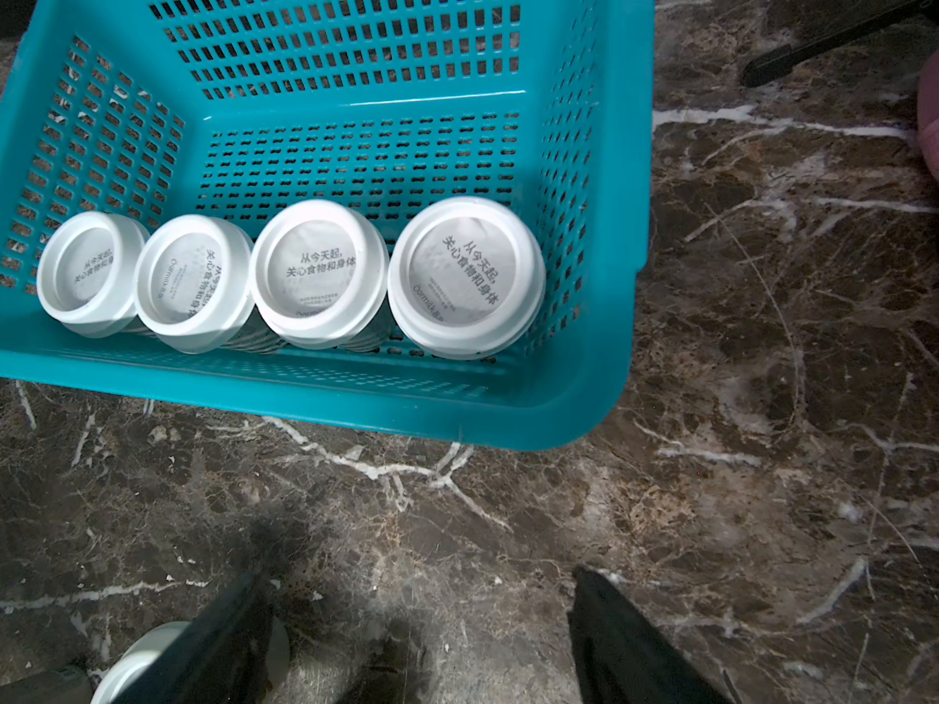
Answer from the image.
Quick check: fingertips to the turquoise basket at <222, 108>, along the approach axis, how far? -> Around 31.9 cm to go.
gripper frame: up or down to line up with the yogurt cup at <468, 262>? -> It's up.
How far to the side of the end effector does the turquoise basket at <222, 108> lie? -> Something like 16.3 cm to the left.
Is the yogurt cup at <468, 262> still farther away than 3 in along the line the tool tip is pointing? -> yes
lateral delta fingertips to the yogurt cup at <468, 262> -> Just about 2.5 cm to the right.
